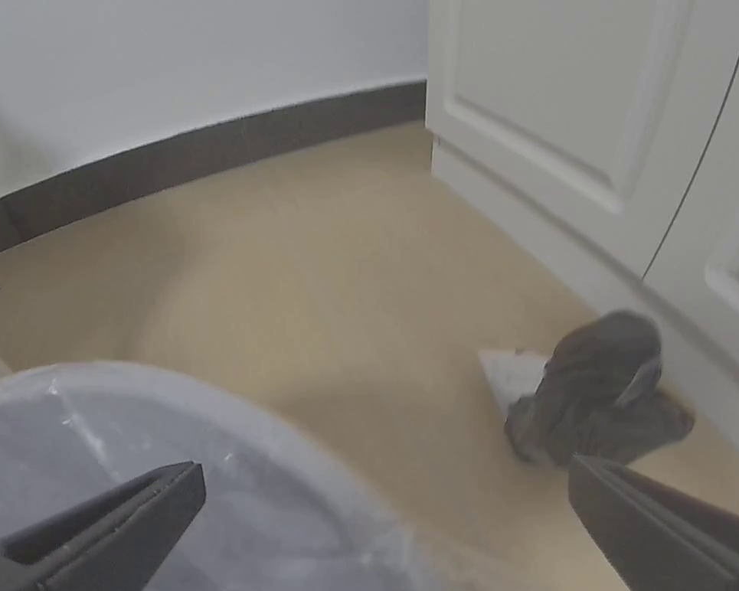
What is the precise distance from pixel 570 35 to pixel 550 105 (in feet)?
0.25

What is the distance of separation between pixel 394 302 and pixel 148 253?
368mm

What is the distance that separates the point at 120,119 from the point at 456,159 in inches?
21.62

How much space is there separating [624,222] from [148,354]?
0.52 m

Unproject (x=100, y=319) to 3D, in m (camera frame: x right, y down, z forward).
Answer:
(-0.344, 0.035, 0.453)

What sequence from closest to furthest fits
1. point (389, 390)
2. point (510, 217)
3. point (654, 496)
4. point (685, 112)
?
point (654, 496) → point (685, 112) → point (389, 390) → point (510, 217)

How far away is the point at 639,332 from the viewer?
8.27 inches

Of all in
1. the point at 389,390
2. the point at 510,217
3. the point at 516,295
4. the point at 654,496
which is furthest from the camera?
the point at 510,217

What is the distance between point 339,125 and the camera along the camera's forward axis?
74.4 centimetres

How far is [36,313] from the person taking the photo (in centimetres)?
46.2

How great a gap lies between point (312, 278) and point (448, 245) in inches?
7.32

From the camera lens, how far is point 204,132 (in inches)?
24.95

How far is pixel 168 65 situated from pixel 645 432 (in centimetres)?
73.3

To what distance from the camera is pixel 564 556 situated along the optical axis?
265 mm

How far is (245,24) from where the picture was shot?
543 millimetres

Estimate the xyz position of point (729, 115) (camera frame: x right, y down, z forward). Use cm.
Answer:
(26.4, -12.8, 20.7)

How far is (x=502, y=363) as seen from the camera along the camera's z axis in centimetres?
38.1

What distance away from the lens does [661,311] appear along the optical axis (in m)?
0.34

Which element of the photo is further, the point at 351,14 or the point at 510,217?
the point at 351,14

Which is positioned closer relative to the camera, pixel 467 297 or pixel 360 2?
pixel 467 297

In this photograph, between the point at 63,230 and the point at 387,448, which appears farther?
the point at 63,230

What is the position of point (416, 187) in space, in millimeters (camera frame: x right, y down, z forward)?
(77, -175, 631)

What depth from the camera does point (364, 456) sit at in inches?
13.23
